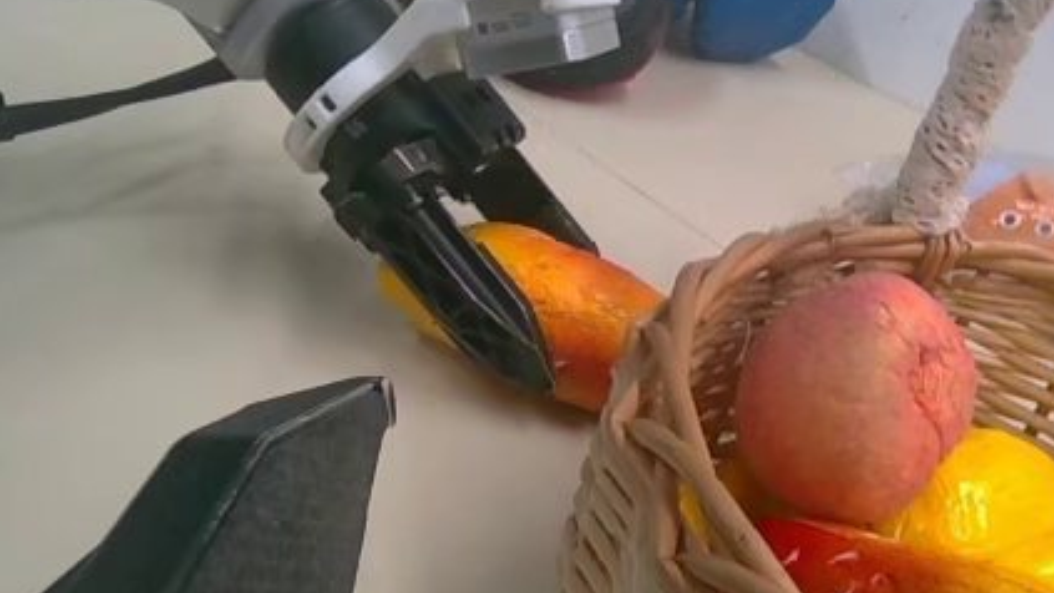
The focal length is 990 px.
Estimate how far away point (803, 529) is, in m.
0.233
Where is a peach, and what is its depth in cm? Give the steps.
Position in the image: (855, 392)
Endpoints: (766, 487), (944, 309)
Apparent span = sqrt((944 - 766)^2 + (487 - 309)^2) = 252 px
True span: about 6.3 cm
Distance = focal length * true span / apparent span = 990 * 6.3 / 252 = 24.8 cm
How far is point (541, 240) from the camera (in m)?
0.333
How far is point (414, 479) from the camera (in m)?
0.283
